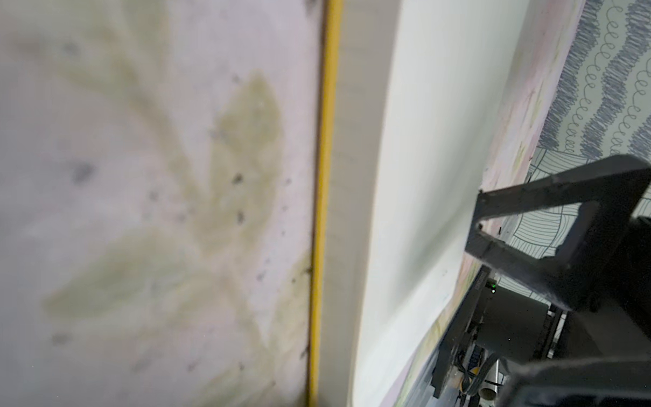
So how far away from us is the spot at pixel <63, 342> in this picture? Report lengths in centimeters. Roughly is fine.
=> 3 centimeters.
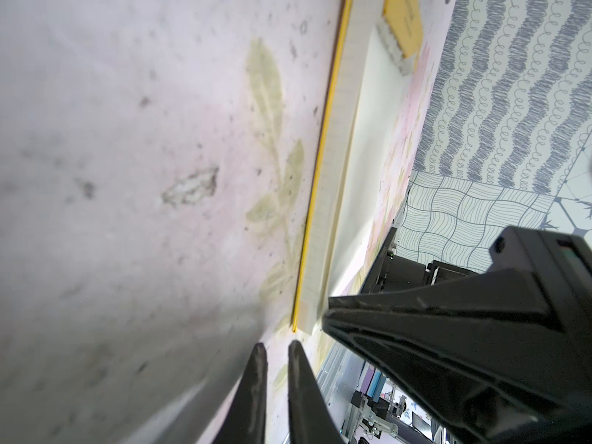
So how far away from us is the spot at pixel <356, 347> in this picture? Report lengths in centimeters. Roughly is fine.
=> 12 centimeters.
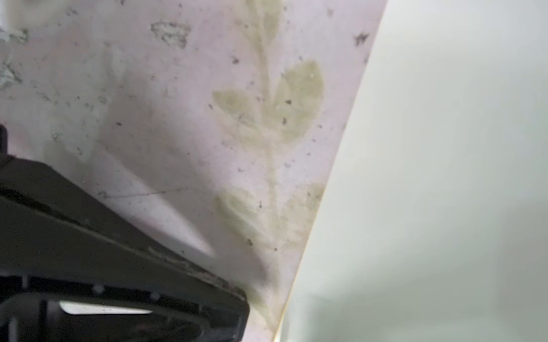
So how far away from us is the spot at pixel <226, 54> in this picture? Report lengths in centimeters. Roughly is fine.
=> 10 centimeters.
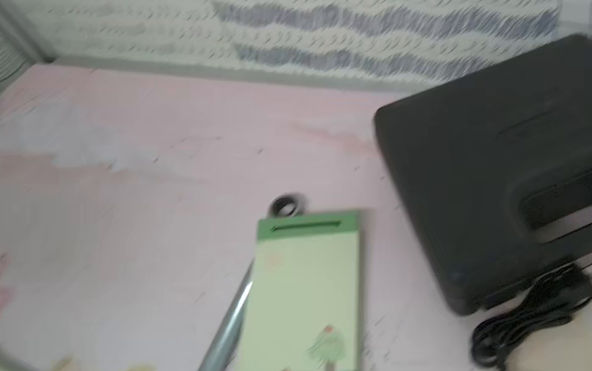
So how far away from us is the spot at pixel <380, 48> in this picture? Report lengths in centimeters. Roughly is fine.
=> 48 centimeters.
